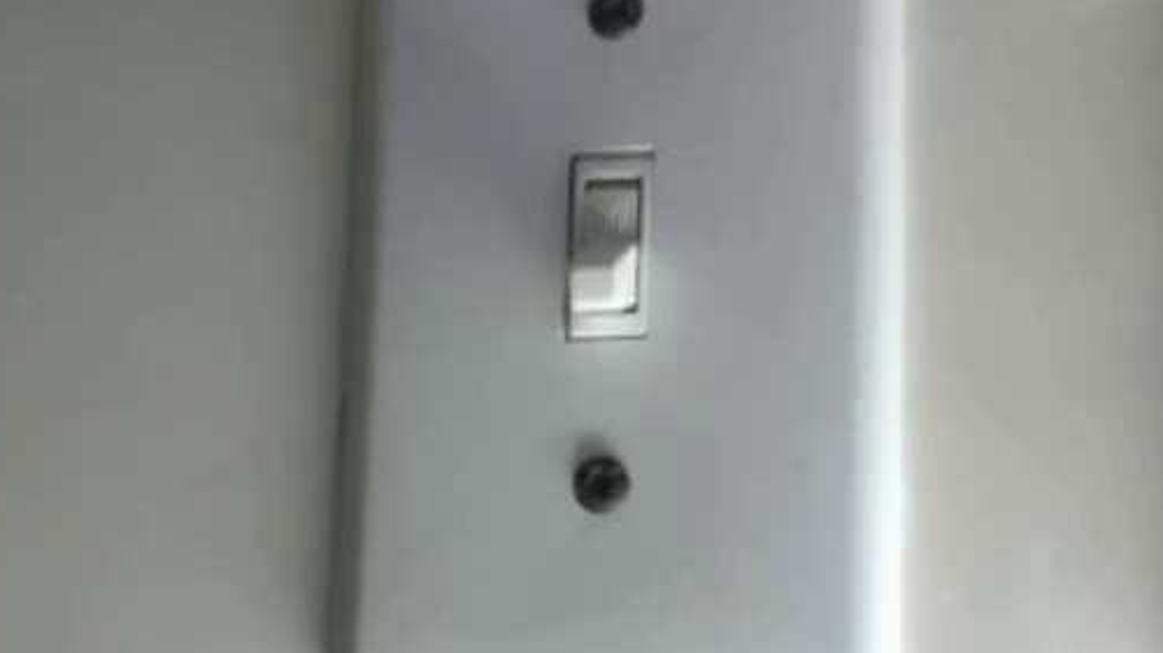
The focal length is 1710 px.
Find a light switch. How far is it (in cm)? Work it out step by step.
Position in the image: (608, 247)
Edge pixels: (604, 337), (611, 153)
Size in pixels = √((611 - 604)² + (337 - 153)²) = 184 px
Actual size ≈ 2.3 cm
Depth = focal length × actual size / size in pixels = 1710 × 2.3 / 184 = 21.4 cm
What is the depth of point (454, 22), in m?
0.22
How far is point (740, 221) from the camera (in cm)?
20.5
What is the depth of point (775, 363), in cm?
20.2
